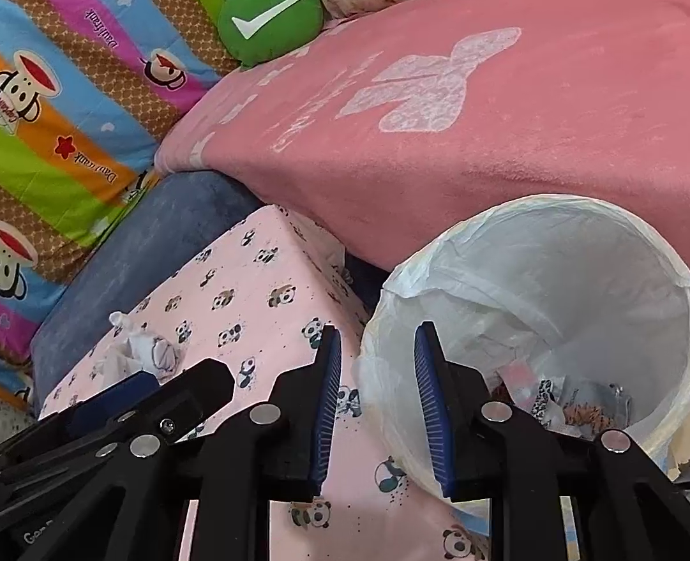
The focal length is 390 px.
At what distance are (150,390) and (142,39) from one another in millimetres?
1147

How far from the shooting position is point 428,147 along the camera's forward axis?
378 mm

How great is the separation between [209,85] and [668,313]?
4.252 ft

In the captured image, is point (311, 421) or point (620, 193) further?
point (620, 193)

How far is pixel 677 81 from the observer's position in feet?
0.784

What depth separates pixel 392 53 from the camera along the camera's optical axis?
60.8cm

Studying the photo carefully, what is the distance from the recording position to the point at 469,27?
0.528 m

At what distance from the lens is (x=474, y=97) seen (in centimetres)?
38.8

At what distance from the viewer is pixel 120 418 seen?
0.102 meters

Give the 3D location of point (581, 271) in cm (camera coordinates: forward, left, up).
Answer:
(31.4, -21.3, 0.4)

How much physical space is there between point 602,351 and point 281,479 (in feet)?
1.309

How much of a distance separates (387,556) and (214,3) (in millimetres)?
1434

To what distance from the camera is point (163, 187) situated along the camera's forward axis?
3.273 feet

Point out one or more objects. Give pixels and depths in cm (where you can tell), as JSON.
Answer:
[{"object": "bin", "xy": [565, 288], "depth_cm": 34.5}, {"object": "striped cartoon quilt", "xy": [3, 83]}]

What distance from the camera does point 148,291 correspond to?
0.753 m

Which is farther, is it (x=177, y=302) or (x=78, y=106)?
(x=78, y=106)

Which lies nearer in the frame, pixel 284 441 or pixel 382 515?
pixel 284 441

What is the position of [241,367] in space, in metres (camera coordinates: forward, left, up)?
(0.377, 0.102, -0.087)
